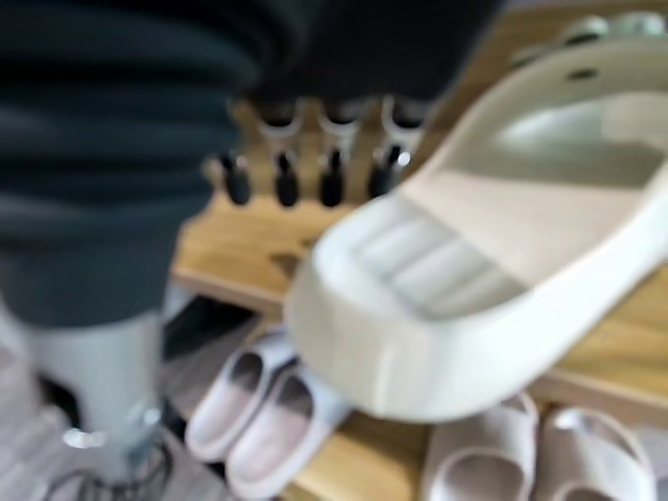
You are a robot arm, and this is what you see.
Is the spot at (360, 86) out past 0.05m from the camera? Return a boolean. True
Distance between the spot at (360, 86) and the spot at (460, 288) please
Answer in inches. 4in
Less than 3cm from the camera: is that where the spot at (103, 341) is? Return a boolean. False
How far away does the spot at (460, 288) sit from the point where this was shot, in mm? 145mm
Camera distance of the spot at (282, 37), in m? 0.06m
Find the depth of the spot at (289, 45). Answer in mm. 64mm
